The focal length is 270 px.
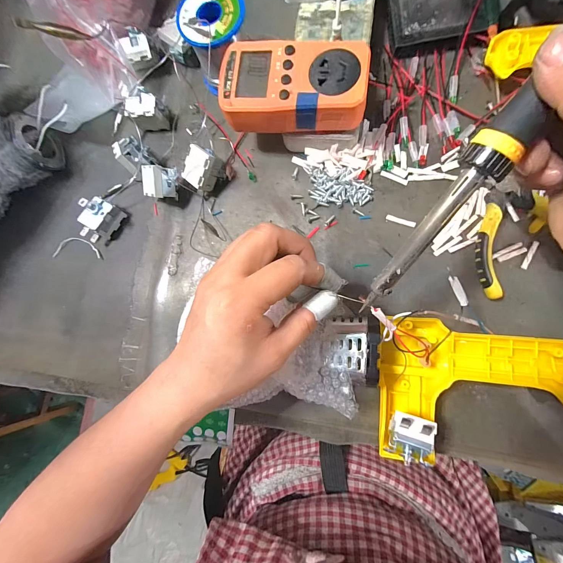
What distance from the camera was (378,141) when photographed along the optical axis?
0.913ft

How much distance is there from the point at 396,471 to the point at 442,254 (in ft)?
0.78

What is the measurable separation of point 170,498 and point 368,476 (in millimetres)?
1085

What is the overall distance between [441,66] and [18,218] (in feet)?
1.67

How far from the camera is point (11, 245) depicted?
0.34 metres

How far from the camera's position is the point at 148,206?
319 mm

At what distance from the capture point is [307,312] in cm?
17.0

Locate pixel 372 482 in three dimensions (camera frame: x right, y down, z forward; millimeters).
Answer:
(94, 209, 273)

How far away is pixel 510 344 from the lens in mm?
211

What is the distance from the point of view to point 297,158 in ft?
0.97

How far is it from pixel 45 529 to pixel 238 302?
0.21m

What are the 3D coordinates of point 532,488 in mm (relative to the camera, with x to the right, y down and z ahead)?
(662, 547, 685)

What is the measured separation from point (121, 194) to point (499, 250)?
15.70 inches

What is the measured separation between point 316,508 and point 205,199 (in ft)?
1.07

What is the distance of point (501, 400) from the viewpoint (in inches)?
9.33

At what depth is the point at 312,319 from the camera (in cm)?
17.0

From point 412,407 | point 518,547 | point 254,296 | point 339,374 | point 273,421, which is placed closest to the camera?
point 254,296

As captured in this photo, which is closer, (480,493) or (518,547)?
(480,493)

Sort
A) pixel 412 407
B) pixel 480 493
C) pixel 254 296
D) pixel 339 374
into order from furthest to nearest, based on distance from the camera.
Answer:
pixel 480 493 → pixel 412 407 → pixel 339 374 → pixel 254 296

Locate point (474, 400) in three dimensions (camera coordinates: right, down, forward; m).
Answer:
(0.175, 0.109, 0.240)

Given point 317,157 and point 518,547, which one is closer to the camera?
point 317,157

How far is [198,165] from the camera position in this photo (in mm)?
284

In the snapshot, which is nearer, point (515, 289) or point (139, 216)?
point (515, 289)
